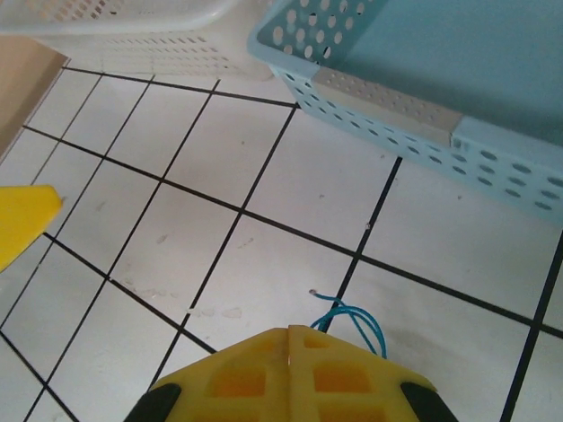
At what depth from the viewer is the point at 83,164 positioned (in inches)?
15.49

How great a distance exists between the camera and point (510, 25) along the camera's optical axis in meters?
0.243

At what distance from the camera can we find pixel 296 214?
10.20 inches

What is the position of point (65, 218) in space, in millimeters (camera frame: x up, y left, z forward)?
(-8, 227, 369)

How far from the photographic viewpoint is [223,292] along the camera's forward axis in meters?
0.259

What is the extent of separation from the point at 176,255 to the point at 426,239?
0.191 metres

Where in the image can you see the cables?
[347,309]

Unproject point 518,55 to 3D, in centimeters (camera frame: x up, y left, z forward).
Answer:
(10.2, -15.6, 23.2)

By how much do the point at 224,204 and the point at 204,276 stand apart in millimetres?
60

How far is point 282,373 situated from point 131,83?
430mm

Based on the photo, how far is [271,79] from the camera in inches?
12.65

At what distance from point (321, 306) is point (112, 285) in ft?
0.625

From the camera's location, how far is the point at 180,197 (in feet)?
1.028

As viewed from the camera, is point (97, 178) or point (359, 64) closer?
point (359, 64)

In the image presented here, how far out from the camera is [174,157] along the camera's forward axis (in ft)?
1.108

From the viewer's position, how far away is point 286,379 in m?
0.065

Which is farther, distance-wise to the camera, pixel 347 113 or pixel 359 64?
pixel 359 64
